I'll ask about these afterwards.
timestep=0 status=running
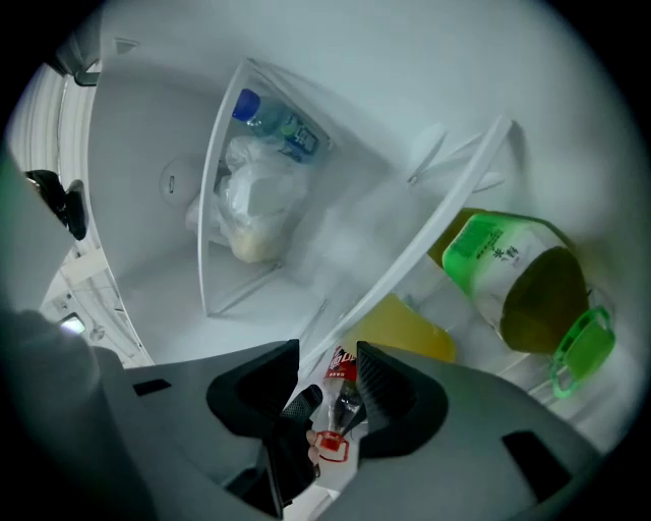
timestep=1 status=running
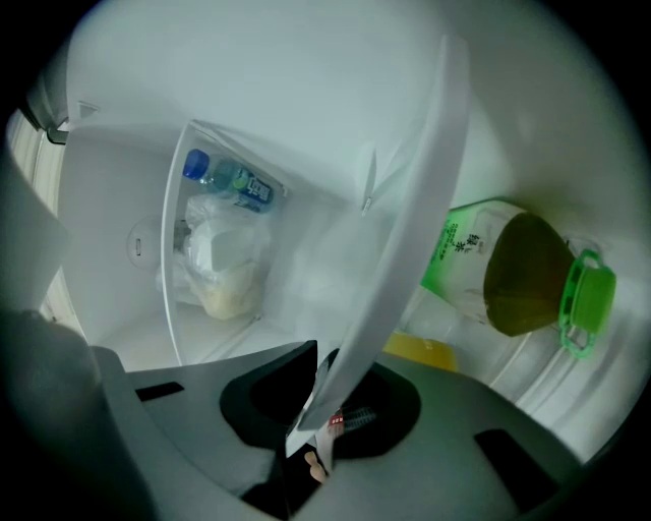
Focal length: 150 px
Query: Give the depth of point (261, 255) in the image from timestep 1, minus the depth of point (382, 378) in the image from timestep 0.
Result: 29.7 centimetres
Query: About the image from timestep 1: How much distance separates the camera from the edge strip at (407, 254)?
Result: 4.8 centimetres
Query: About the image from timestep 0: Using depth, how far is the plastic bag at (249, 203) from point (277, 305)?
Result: 26.6 centimetres
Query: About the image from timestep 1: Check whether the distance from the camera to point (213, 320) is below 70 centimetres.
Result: yes
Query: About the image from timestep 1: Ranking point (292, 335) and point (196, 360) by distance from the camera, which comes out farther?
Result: point (292, 335)
